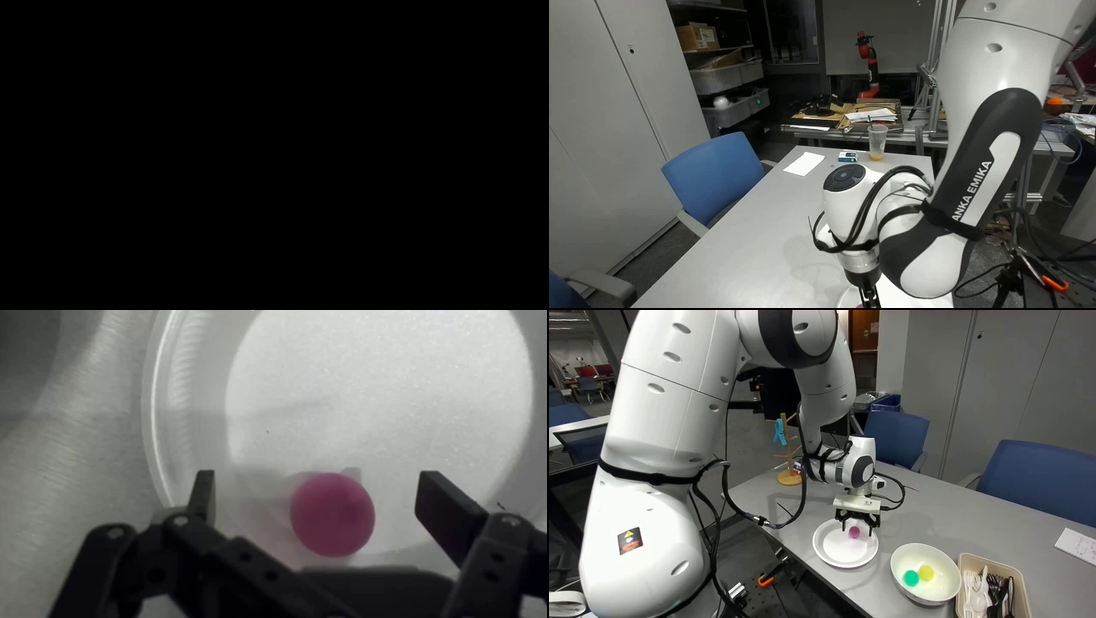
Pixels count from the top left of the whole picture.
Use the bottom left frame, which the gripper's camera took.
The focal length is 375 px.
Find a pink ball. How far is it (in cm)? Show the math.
Location: (332, 515)
Edges: (327, 472), (336, 558)
Apparent size = √((336 - 327)² + (558 - 472)²) = 86 px
Real size ≈ 4.4 cm
Distance = focal length × real size / apparent size = 375 × 4.4 / 86 = 19.2 cm
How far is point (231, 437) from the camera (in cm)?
19.8
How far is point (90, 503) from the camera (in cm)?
21.0
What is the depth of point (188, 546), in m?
0.10
